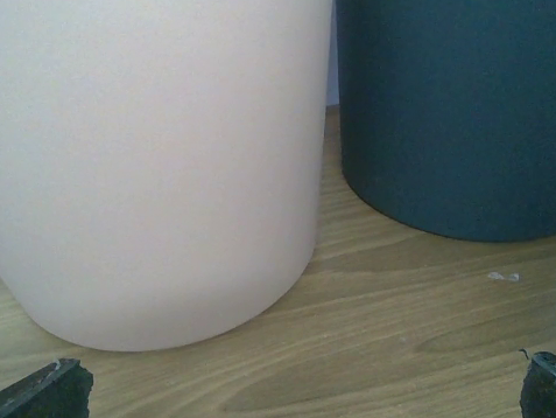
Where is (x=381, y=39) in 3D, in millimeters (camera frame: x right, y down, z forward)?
(54, -88, 237)

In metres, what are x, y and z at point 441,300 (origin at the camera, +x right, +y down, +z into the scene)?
(0.090, 0.050, 0.246)

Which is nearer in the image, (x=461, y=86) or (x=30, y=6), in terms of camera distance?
(x=30, y=6)

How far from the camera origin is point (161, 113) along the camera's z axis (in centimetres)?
15.0

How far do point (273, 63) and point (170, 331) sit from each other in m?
0.13

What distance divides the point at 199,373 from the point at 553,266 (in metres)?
0.21

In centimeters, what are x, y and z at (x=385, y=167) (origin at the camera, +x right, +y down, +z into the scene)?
(6.7, -2.6, 28.2)

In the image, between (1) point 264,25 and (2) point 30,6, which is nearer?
(2) point 30,6

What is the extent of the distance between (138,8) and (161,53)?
14mm

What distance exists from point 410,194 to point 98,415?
205mm

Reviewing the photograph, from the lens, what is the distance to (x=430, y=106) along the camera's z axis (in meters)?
0.24

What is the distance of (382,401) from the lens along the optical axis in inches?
7.91

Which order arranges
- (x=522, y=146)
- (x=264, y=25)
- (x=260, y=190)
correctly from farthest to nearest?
(x=522, y=146) → (x=260, y=190) → (x=264, y=25)

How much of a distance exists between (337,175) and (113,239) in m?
0.21

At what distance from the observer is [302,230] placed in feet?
0.79

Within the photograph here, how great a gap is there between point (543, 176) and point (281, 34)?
17.4cm

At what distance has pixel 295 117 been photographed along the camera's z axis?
0.19m

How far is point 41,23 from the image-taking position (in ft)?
0.41

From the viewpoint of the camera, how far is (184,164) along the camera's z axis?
16.5cm

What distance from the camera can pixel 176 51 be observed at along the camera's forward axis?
0.14 metres

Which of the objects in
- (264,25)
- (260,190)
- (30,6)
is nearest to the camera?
(30,6)

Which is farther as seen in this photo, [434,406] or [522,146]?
[522,146]

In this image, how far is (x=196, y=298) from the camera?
210mm
